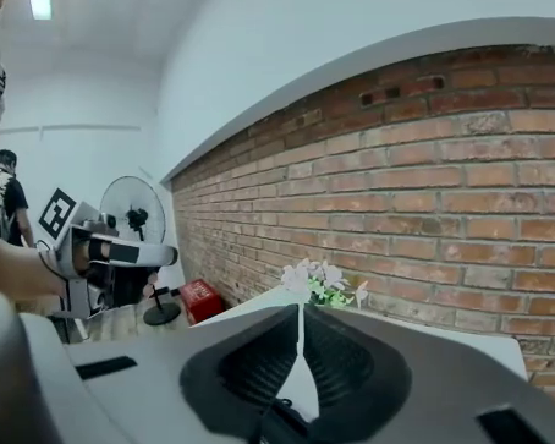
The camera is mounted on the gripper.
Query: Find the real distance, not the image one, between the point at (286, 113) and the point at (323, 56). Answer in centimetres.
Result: 30.2 cm
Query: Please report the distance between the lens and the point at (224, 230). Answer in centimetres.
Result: 112.3 cm
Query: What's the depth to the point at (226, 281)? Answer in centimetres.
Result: 121.3 cm
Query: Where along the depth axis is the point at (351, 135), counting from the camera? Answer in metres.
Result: 0.465 m
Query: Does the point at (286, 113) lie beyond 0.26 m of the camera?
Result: Yes
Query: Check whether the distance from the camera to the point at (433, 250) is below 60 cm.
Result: Yes
